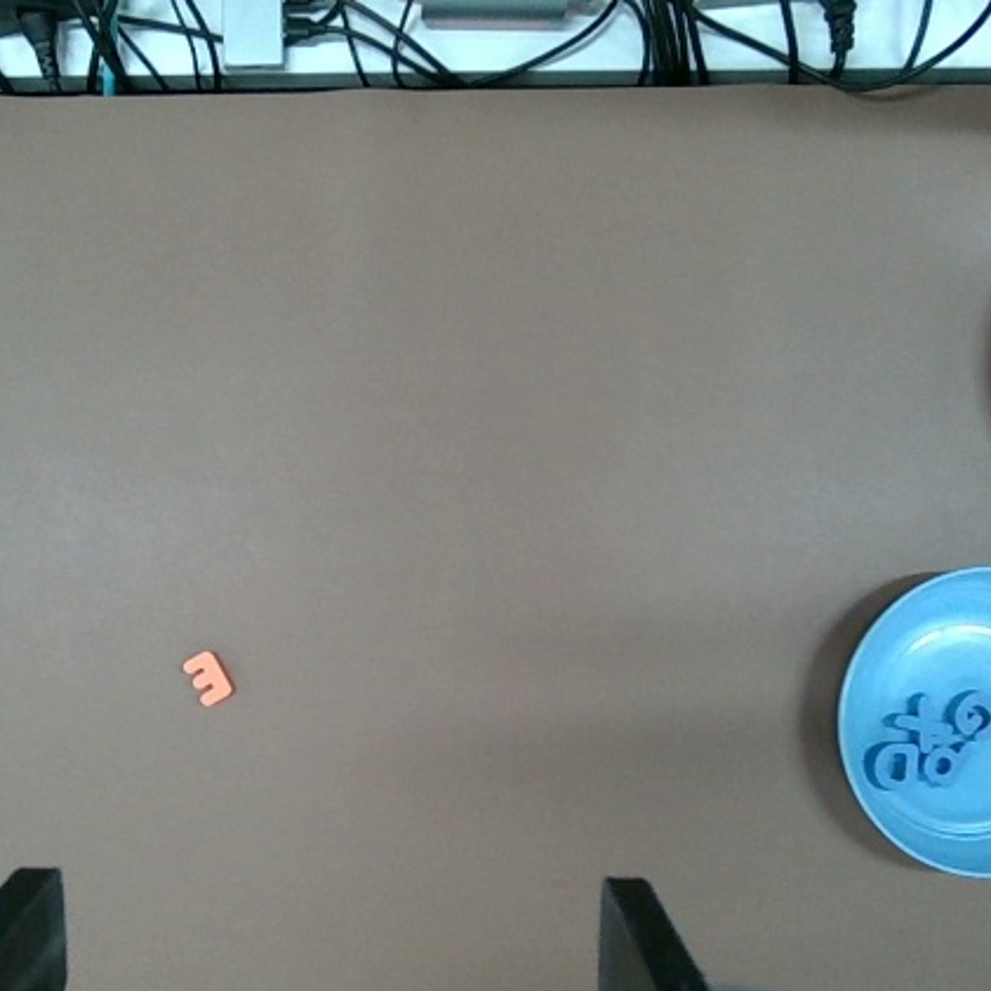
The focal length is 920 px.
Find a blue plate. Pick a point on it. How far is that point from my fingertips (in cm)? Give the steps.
Where the fingertips would meet: at (333, 919), depth ~ 16.4 cm
Blue plate: at (987, 704), depth ~ 59.4 cm
Forward = object depth - fingertip depth = 59.4 - 16.4 = 43.0 cm
Right of the fingertips ~ 40.2 cm
Down from the fingertips ~ 2.3 cm
Straight-line distance = sqrt(forward**2 + right**2 + down**2) = sqrt(43.0**2 + 40.2**2 + 2.3**2) = 58.9 cm
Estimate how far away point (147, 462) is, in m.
0.590
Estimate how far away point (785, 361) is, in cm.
60.4
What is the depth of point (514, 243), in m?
0.599
